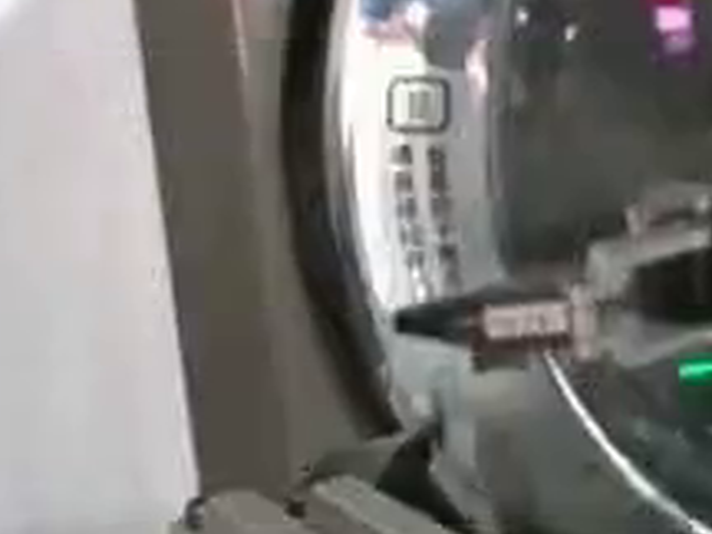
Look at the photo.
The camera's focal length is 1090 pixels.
What's the distance from my viewpoint to the surface at (288, 97)?
A. 0.49 metres B. 0.20 metres C. 0.31 metres D. 0.13 metres
Answer:
A
What's the distance from my viewpoint to the surface at (110, 337)?
A. 2.50 metres B. 1.24 metres
Answer:
B
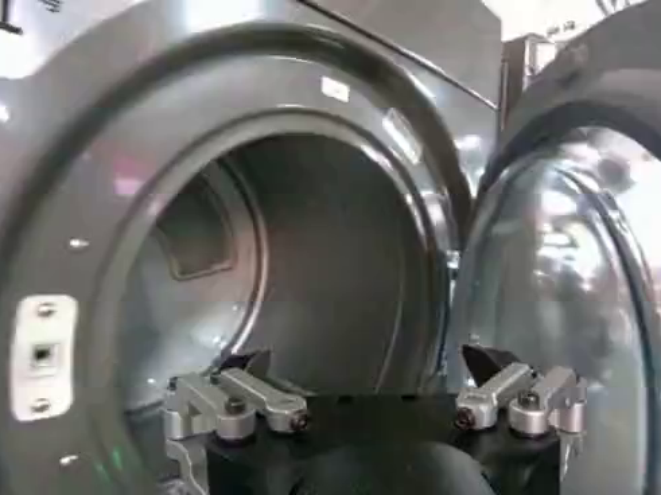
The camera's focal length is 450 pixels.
What's the distance from my viewpoint to the surface at (478, 47)?
A. 0.57 metres B. 0.28 metres C. 2.31 metres D. 1.14 metres
Answer:
A
What's the distance from my viewpoint to the surface at (234, 24)?
A. 0.05 metres B. 0.18 metres C. 0.09 metres D. 0.35 metres
Answer:
D
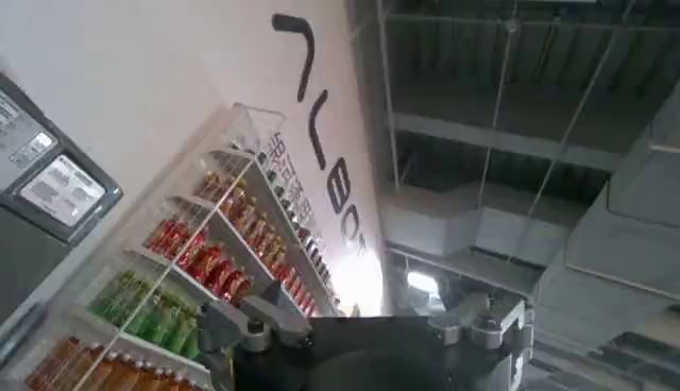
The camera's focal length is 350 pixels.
What's the distance from my viewpoint to the surface at (114, 366)?
A. 0.27 metres B. 0.84 metres C. 0.47 metres D. 1.49 metres
Answer:
D
What's the distance from my viewpoint to the surface at (221, 81)?
A. 4.01 metres B. 8.42 metres C. 1.91 metres
Answer:
C
